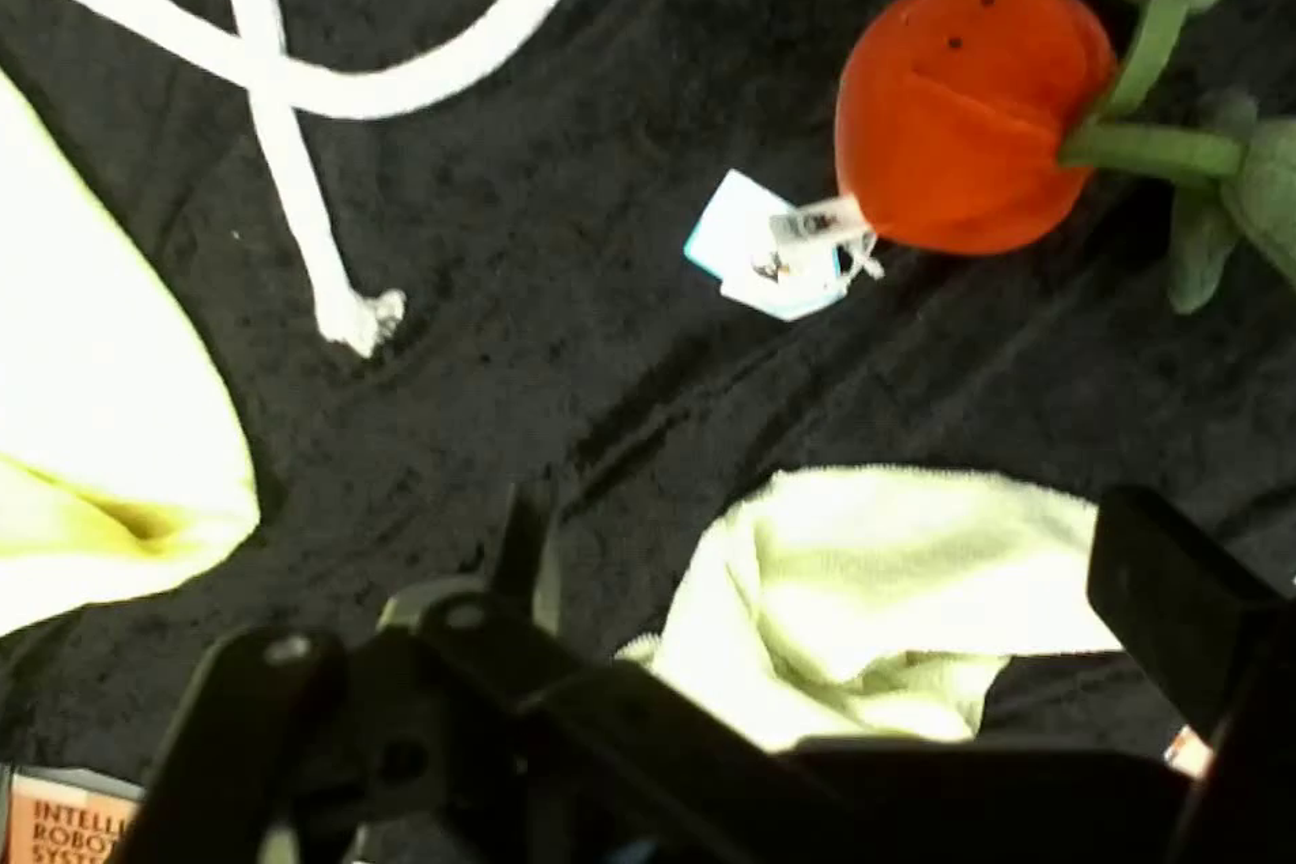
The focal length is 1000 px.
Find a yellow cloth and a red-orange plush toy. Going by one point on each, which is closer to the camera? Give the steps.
Yellow cloth: pixel (11, 480), depth ≈ 36.3 cm
Red-orange plush toy: pixel (978, 72), depth ≈ 25.0 cm
Depths: 25.0 < 36.3
Closer to the camera: red-orange plush toy
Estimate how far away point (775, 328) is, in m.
0.348
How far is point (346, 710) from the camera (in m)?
0.107
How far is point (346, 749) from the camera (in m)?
0.109
